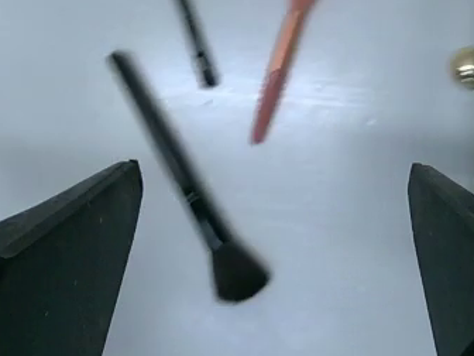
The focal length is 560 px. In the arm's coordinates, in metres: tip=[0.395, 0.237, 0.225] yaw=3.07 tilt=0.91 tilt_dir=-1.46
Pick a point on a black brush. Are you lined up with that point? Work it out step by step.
Black brush: at (203, 64)
Spot straight below the gripper: (363, 141)
Error right in the picture ≈ -0.107 m
Error up in the picture ≈ 0.051 m
Picture right, in the arm's axes = (cos(yaw), sin(yaw)) = (cos(3.07), sin(3.07)) = (-0.997, 0.072)
Picture up, in the arm's axes = (-sin(yaw), cos(yaw)) = (-0.072, -0.997)
Move = error right × picture right + error up × picture up = -0.107 × (-0.997, 0.072) + 0.051 × (-0.072, -0.997) = (0.103, -0.059) m
New position = tip + move = (0.395, 0.237) + (0.103, -0.059) = (0.498, 0.178) m
Length of the move = √(0.103² + (-0.059)²) = 0.119 m
Lined up (within 0.02 m)? 0.119 ≥ 0.02, so no
